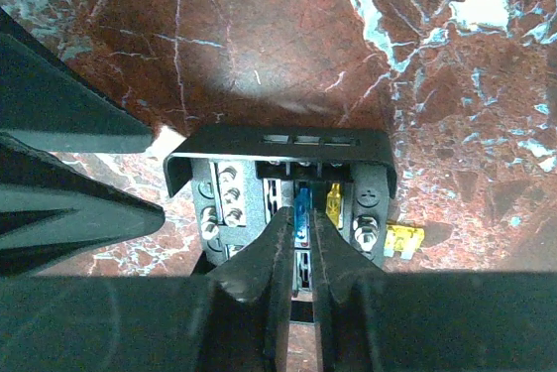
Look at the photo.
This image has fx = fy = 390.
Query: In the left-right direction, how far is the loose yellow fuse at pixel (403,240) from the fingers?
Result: Right 5.3cm
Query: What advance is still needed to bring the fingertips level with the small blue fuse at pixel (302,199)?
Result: Roughly 0.7cm
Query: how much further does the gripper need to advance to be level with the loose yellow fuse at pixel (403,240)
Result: Roughly 1.1cm
